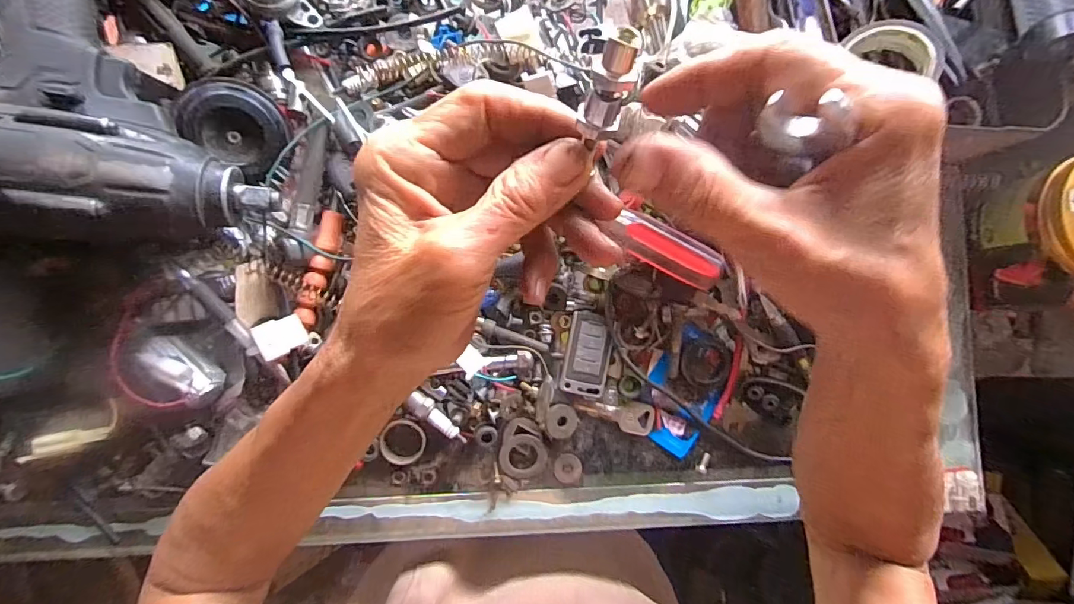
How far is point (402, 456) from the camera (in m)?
0.323
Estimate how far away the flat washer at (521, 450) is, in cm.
33.2
